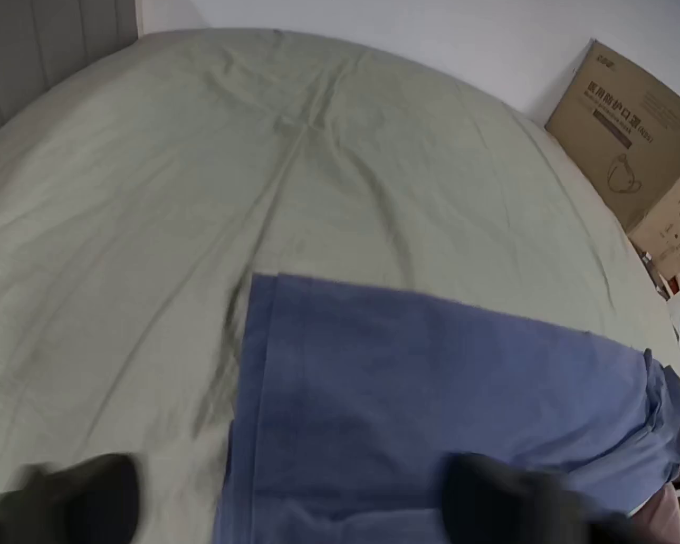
**Question:** In this image, which is closer: the spot at pixel 259,171 or the spot at pixel 199,231?
**Answer:** the spot at pixel 199,231

**Question:** the spot at pixel 257,420 further from lens than the spot at pixel 319,241
(yes/no)
**Answer:** no

**Question:** Compute the depth of the spot at pixel 182,419 in camera coordinates. Use mm.
**Answer:** about 123 mm

**Question:** Is the spot at pixel 184,79 in excess of 800 mm from the lens? (yes/no)
**Answer:** no

**Question:** What is the distance between the spot at pixel 259,171 and the spot at pixel 257,420, measured point to point? Use mm.
**Answer:** about 206 mm

**Question:** Along the viewing direction, how far away is the spot at pixel 173,413? Use mm.
**Answer:** about 123 mm

